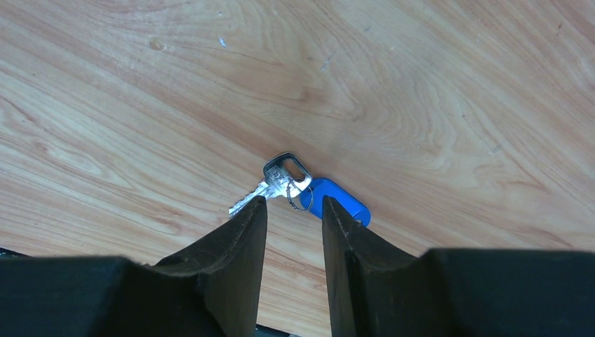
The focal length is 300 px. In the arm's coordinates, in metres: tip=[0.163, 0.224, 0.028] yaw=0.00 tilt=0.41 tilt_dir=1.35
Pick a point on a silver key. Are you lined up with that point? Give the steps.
Silver key: pixel (279, 175)
Going straight down, the gripper lands at: (281, 188)
Offset right in the image ~ 0.000 m
Offset up in the image ~ 0.008 m
Image right, in the arm's axes = (cos(yaw), sin(yaw)) = (cos(0.00), sin(0.00)) = (1.000, 0.000)
Image up, in the arm's axes = (-sin(yaw), cos(yaw)) = (0.000, 1.000)
Move = offset right * image right + offset up * image up = 0.000 * (1.000, 0.000) + 0.008 * (0.000, 1.000) = (0.000, 0.008) m
Target = tip + move = (0.163, 0.224) + (0.000, 0.008) = (0.163, 0.232) m
Length of the move = sqrt(0.000**2 + 0.008**2) = 0.008 m
Lined up (within 0.02 m)? 0.008 < 0.02, so yes
